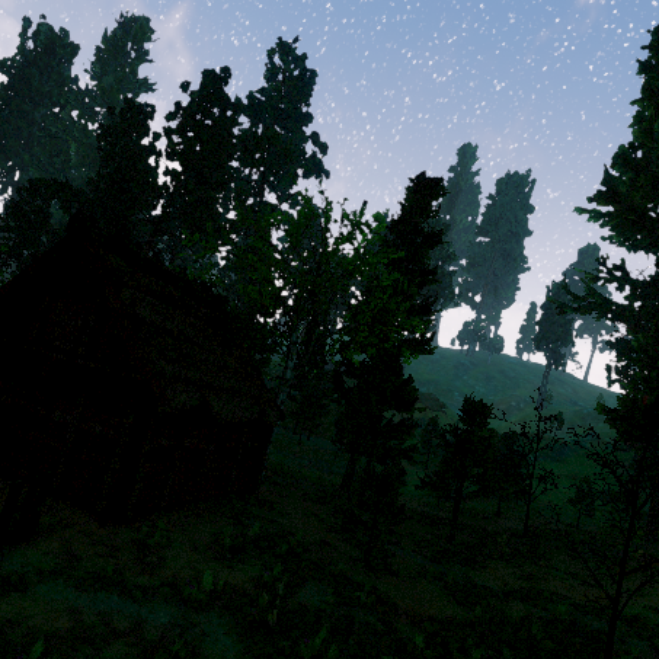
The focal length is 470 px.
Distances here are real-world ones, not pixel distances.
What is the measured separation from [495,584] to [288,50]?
256ft

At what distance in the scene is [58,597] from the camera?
7342 mm

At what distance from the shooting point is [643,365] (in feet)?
77.2

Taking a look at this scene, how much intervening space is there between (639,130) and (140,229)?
63382 mm

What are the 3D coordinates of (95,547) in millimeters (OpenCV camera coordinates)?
(-5063, 4700, 9624)

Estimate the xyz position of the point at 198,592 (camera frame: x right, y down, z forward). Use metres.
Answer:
(-2.44, 4.86, 8.27)

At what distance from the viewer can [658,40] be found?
60719 millimetres

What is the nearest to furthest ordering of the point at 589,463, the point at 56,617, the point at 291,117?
1. the point at 56,617
2. the point at 589,463
3. the point at 291,117

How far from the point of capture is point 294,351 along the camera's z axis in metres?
23.0

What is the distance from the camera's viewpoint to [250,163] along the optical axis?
215 ft

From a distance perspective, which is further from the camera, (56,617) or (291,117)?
(291,117)

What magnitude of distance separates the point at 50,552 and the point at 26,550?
409 millimetres

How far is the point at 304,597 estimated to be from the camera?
32.5 ft

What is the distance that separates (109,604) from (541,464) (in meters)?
53.9

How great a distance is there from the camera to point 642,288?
199 feet

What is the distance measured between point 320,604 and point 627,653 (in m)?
6.82

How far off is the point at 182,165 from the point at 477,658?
63172mm

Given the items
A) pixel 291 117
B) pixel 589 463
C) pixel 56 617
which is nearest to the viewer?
pixel 56 617

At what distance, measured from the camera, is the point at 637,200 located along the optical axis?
55.4 metres

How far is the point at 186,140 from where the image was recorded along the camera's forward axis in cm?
5753

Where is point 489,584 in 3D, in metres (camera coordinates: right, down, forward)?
(5.07, 8.16, 14.62)
